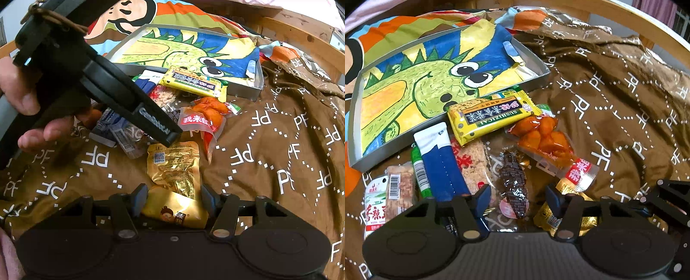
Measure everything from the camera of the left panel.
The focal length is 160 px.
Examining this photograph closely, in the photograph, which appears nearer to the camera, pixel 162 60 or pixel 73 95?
pixel 73 95

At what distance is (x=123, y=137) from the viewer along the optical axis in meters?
0.195

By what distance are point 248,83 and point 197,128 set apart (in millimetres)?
232

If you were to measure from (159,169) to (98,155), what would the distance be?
0.074 metres

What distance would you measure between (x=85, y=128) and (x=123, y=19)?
46.3cm

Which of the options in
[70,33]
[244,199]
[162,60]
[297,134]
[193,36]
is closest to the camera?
[70,33]

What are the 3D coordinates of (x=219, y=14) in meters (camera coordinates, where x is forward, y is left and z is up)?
(0.570, -0.223, 0.667)

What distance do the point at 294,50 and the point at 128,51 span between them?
18.09 inches

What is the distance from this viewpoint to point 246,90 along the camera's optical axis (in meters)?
0.262

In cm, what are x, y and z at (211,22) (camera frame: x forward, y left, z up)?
(41.8, -12.8, 43.4)

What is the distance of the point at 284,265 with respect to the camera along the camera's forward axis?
3.3 centimetres

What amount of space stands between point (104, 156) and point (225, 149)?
14.6 cm

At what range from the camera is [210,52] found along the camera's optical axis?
1.238ft

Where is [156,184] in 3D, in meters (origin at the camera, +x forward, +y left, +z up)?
(0.171, 0.019, -0.038)

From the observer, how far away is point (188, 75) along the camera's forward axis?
255mm

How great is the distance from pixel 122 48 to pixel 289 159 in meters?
0.461

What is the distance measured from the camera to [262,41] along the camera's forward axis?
1.243 ft

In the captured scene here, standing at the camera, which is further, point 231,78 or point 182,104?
point 231,78

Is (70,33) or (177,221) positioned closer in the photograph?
(70,33)

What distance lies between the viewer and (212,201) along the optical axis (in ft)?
0.331

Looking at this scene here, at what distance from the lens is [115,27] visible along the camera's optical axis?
15.51 inches

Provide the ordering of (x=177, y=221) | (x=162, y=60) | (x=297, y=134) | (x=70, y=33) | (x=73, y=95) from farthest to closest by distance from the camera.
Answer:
(x=162, y=60) > (x=297, y=134) > (x=177, y=221) > (x=73, y=95) > (x=70, y=33)

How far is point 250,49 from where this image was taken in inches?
14.25
